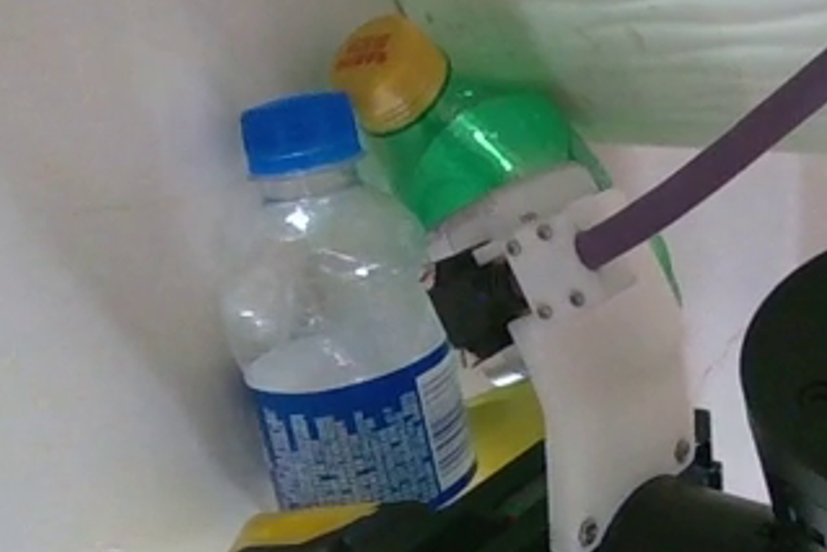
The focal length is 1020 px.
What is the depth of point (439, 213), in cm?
29.5
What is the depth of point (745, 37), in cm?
26.6
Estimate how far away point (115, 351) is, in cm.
26.0
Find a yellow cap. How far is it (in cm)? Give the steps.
Location: (390, 66)
Endpoints: (354, 31), (422, 112)
Size in the image = sqrt((422 - 354)^2 + (112 - 31)^2) = 106 px
Actual size ≈ 3.0 cm
Distance = focal length * actual size / size in the image = 1020 * 3.0 / 106 = 28.9 cm
